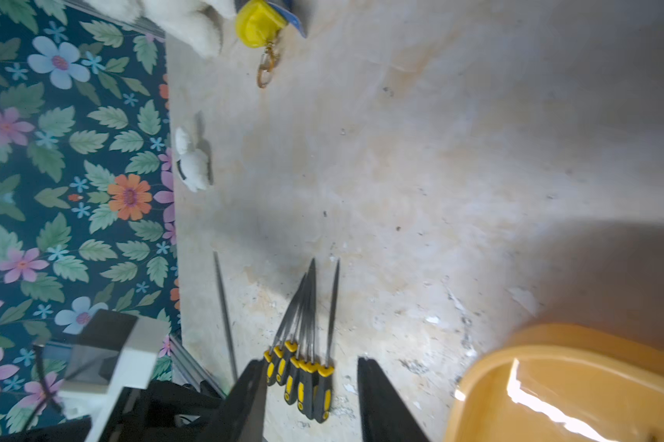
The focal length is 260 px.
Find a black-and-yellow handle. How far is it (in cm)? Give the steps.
Pixel: (322, 401)
Endpoints: (319, 422), (326, 367)
Size in the image = sqrt((326 - 319)**2 + (422 - 367)**2) = 55 px
Real size ~ 5.8 cm
Depth = focal length * real size / size in the image = 260 * 5.8 / 55 = 27.4 cm
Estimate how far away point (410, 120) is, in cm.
21.3
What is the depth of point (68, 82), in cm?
55.2
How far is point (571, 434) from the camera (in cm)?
15.6
